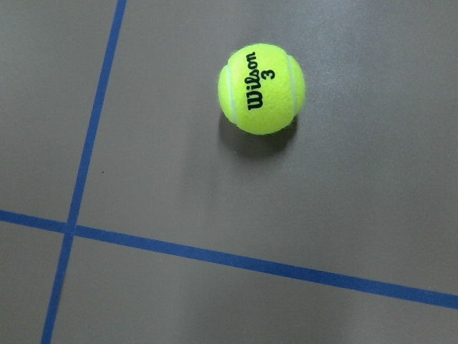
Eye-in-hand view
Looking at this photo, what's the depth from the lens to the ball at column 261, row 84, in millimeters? About 232 millimeters.
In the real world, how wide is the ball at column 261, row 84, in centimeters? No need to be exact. About 6 centimeters.
